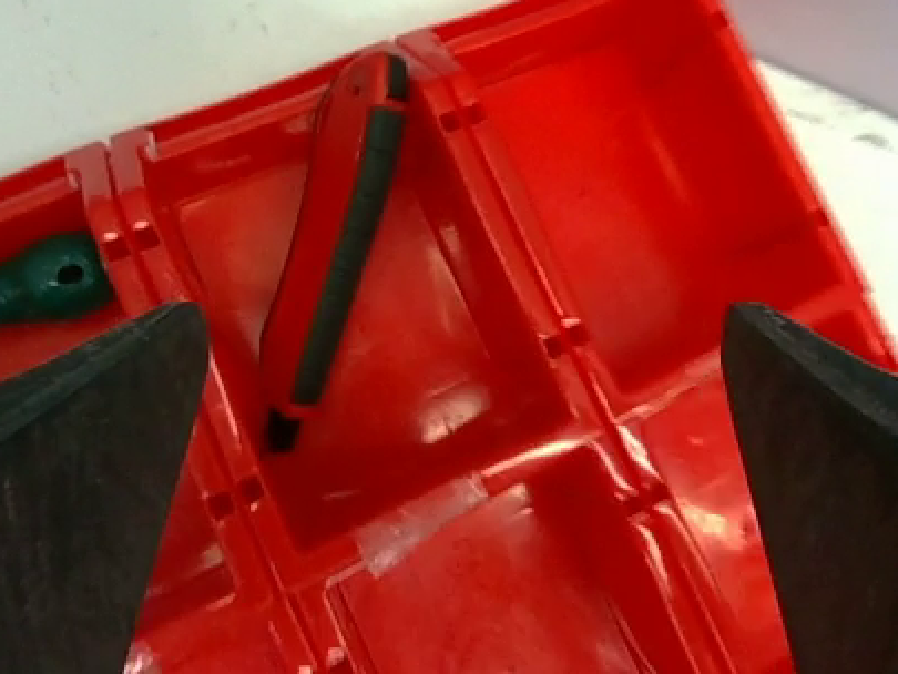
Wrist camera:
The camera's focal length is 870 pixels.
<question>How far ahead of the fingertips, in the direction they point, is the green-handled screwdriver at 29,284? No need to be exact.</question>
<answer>The axial distance from the jaws to the green-handled screwdriver at 29,284 is 0.10 m.</answer>
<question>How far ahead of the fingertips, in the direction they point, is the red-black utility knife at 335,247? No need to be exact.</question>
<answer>The axial distance from the jaws to the red-black utility knife at 335,247 is 0.11 m.</answer>
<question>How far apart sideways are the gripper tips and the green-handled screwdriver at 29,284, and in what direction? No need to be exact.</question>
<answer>To line the gripper up with the green-handled screwdriver at 29,284, it needs to move 0.16 m left.</answer>
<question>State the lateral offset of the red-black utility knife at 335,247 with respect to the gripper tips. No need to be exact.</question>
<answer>Laterally, the red-black utility knife at 335,247 lies away from the gripper tips by 0.05 m left.</answer>
